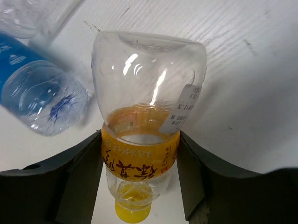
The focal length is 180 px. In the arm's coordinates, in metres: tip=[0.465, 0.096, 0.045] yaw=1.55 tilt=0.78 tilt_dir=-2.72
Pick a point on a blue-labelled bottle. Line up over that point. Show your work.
Blue-labelled bottle: at (40, 96)
Going straight down, the gripper lands at: (141, 135)
Error right in the picture ≈ -0.087 m
Error up in the picture ≈ 0.030 m
Picture right, in the arm's axes = (cos(yaw), sin(yaw)) = (cos(1.55), sin(1.55)) = (0.021, 1.000)
Picture up, in the arm's axes = (-sin(yaw), cos(yaw)) = (-1.000, 0.021)
Move = error right × picture right + error up × picture up = -0.087 × (0.021, 1.000) + 0.030 × (-1.000, 0.021) = (-0.032, -0.086) m
Target = tip + move = (0.465, 0.096) + (-0.032, -0.086) = (0.433, 0.010) m
Length of the move = √((-0.032)² + (-0.086)²) = 0.092 m
Already lined up (within 0.02 m)? 0.092 ≥ 0.02, so no
